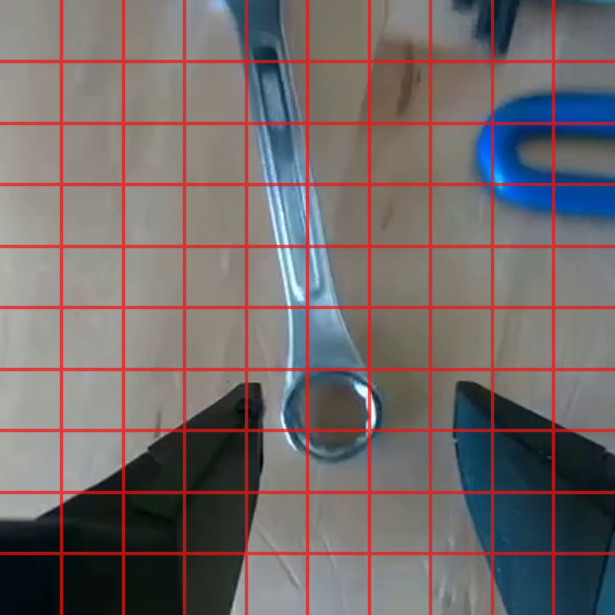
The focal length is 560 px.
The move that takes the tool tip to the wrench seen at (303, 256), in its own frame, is 0.5 in to the left, 0.9 in up and 1.2 in forward.
